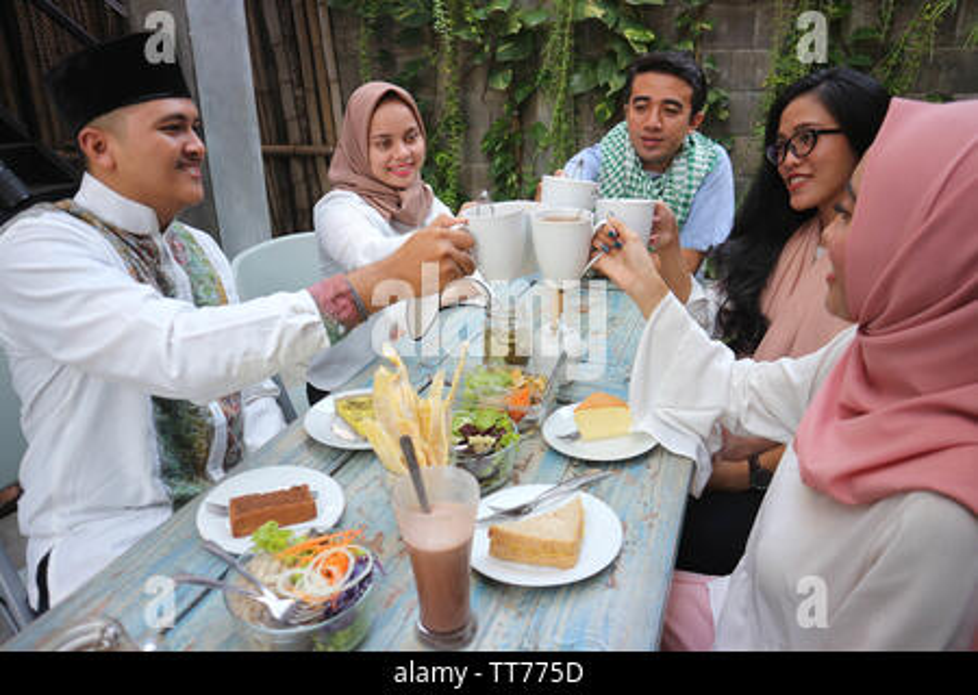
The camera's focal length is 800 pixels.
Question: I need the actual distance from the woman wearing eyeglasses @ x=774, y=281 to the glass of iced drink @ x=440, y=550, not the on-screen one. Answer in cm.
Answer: About 112.9 cm, straight-line.

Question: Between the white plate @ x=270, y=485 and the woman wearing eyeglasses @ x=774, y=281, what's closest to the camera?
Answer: The white plate is nearer the lens.

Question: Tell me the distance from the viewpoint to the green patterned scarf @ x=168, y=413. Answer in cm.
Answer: Maybe 115.3 cm.

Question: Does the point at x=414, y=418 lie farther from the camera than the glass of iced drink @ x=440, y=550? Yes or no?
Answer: Yes.

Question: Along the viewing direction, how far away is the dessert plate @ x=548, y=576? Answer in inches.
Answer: The depth is 31.8 in.

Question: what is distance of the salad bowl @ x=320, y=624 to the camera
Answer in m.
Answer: Approximately 0.707 m.

